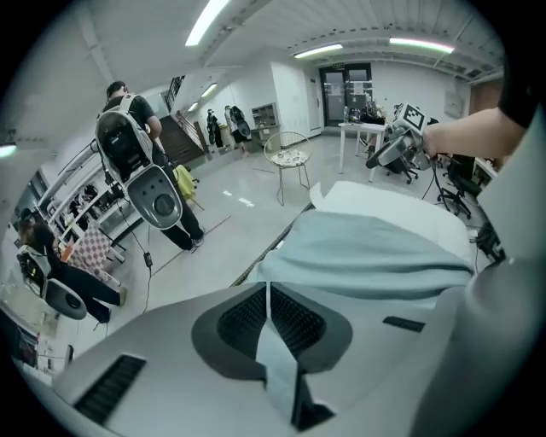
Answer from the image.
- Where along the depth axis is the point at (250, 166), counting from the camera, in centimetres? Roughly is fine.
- 291 centimetres
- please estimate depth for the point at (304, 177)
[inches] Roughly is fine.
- 79 inches
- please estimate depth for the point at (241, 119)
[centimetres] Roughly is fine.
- 291 centimetres
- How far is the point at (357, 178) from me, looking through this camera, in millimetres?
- 1730 millimetres
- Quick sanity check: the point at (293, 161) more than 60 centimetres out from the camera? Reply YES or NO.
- YES
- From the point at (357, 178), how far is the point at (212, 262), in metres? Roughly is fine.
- 2.26 metres
